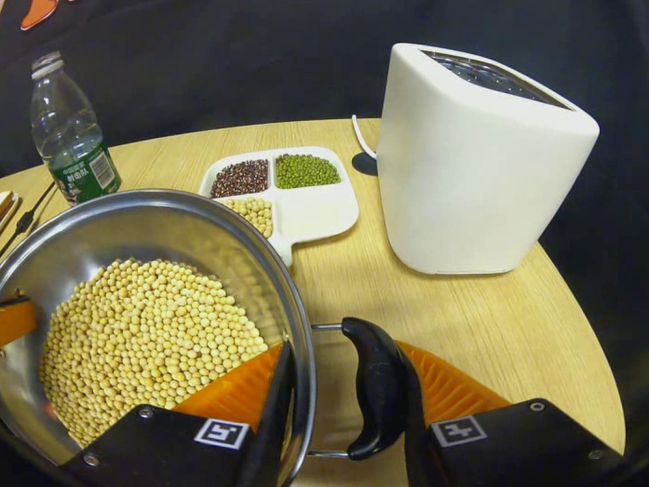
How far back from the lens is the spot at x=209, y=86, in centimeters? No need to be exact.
Roughly 47 centimeters.

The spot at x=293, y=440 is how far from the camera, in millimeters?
91 millimeters from the camera.

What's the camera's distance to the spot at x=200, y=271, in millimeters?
The spot at x=200, y=271 sits about 217 millimeters away.

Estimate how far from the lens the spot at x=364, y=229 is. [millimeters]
I'd estimate 305 millimeters.

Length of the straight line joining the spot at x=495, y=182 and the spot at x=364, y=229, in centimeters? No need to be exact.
That's roughly 15 centimeters.

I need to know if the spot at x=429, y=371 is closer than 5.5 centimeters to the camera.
Nope.

